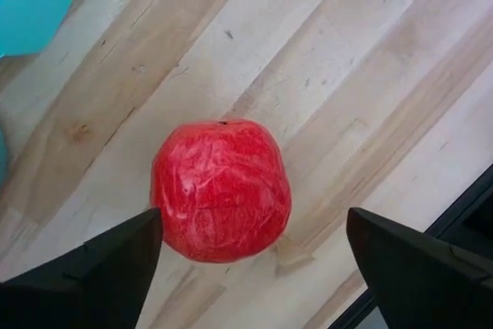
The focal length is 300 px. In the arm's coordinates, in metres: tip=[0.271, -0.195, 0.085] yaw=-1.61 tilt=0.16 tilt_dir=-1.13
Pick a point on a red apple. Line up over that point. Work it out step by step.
Red apple: at (220, 191)
Where the gripper would land: (244, 194)
Error right in the picture: about -0.011 m
Error up in the picture: about 0.002 m
Picture right, in the arm's axes = (cos(yaw), sin(yaw)) = (cos(-1.61), sin(-1.61)) = (-0.039, -0.999)
Picture up, in the arm's axes = (-sin(yaw), cos(yaw)) = (0.999, -0.039)
Move = error right * picture right + error up * picture up = -0.011 * (-0.039, -0.999) + 0.002 * (0.999, -0.039) = (0.002, 0.011) m
New position = tip + move = (0.271, -0.195) + (0.002, 0.011) = (0.273, -0.184) m
Distance to move = sqrt(0.002^2 + 0.011^2) = 0.011 m
Lined up before the move (within 0.02 m)? 0.011 < 0.02, so yes
